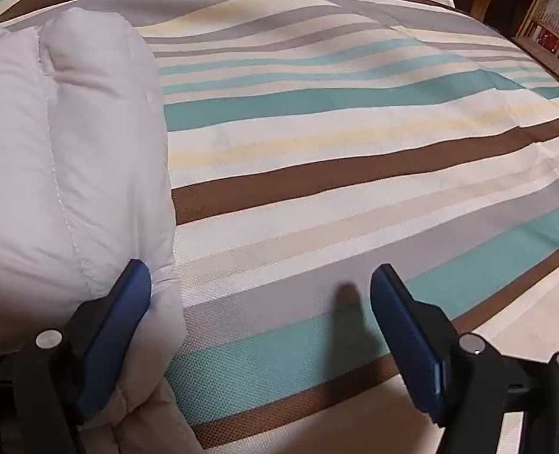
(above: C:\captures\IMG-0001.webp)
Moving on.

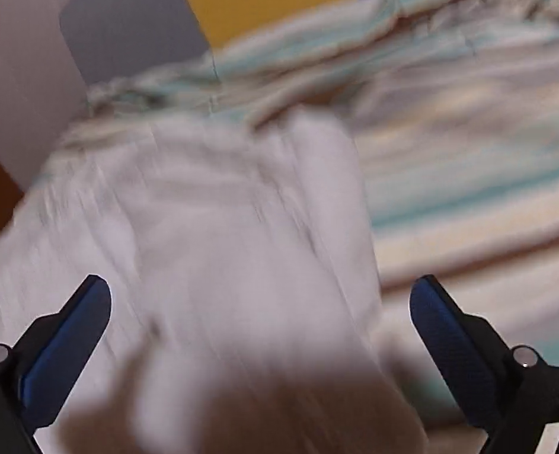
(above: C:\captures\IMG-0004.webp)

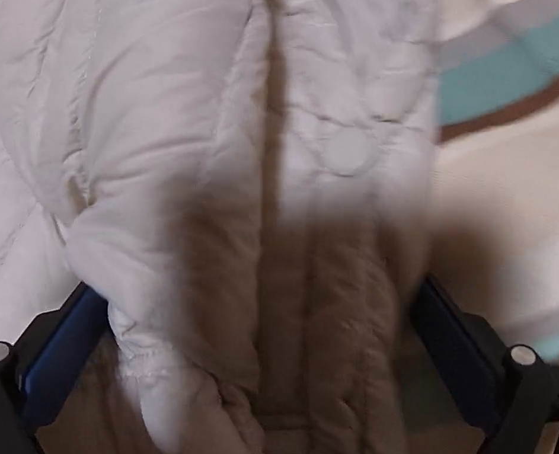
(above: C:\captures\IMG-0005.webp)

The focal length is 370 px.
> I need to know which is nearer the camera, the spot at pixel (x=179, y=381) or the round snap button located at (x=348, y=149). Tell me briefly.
Going with the spot at pixel (x=179, y=381).
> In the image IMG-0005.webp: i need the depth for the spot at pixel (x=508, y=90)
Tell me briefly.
111 millimetres or so.
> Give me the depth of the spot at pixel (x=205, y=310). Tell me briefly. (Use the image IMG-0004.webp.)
The camera is 201 millimetres from the spot at pixel (x=205, y=310).
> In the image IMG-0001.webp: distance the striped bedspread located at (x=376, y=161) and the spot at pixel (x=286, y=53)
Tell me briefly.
About 95 millimetres apart.
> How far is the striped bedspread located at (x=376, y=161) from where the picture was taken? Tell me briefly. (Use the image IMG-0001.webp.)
Roughly 173 millimetres.
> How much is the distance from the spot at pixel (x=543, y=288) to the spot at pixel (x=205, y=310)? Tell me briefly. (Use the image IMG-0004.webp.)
187 millimetres or so.
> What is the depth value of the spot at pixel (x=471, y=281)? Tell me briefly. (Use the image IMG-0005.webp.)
104 millimetres, roughly.
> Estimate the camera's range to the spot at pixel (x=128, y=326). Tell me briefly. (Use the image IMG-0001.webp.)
Approximately 91 millimetres.
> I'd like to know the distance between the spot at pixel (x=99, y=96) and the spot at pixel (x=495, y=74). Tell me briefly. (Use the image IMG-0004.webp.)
That's roughly 888 millimetres.
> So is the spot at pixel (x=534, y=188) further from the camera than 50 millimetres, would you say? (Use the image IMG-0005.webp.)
yes
